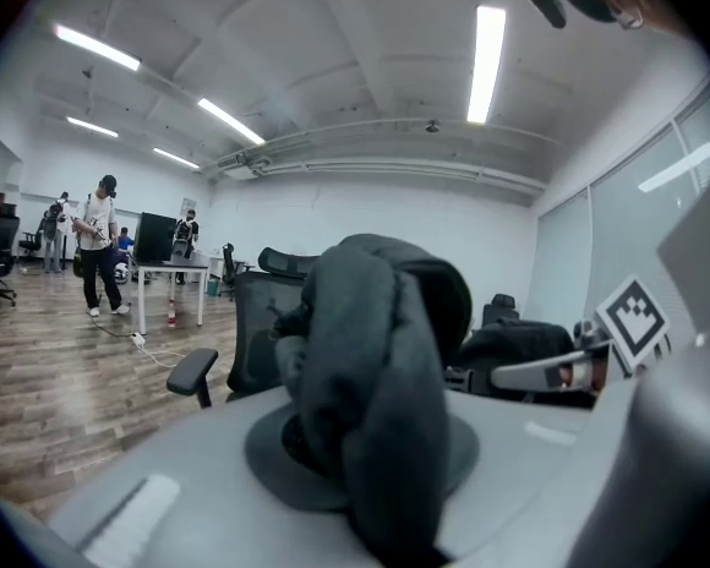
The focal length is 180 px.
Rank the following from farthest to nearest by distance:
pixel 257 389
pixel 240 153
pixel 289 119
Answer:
1. pixel 240 153
2. pixel 289 119
3. pixel 257 389

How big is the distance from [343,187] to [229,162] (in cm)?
301.7

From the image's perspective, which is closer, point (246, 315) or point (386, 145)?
point (246, 315)

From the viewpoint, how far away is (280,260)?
95.6cm

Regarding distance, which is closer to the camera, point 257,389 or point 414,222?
point 257,389

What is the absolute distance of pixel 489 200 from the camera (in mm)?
2503

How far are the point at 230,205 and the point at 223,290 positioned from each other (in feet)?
8.984

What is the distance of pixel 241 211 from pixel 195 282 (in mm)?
2190

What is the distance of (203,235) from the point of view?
4855mm

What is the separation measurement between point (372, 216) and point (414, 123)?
5.631 ft

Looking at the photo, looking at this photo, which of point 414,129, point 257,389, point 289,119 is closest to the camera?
point 257,389

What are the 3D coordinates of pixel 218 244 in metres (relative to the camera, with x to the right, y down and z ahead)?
(-3.926, -1.140, 4.523)

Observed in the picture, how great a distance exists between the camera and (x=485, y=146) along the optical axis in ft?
7.308

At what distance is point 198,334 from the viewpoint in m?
1.718

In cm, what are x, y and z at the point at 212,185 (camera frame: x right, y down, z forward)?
(-455.5, -315.4, 458.2)

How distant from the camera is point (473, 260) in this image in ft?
8.503

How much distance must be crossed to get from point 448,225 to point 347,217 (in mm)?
1781

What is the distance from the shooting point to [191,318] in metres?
2.002

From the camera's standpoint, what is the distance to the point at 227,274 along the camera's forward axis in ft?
10.408

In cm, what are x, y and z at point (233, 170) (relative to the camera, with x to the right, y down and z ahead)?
(-303.5, -283.2, 366.0)

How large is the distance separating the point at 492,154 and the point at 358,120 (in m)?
2.430

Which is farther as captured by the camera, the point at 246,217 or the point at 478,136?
the point at 246,217

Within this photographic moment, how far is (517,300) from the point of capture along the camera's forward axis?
2.334 m
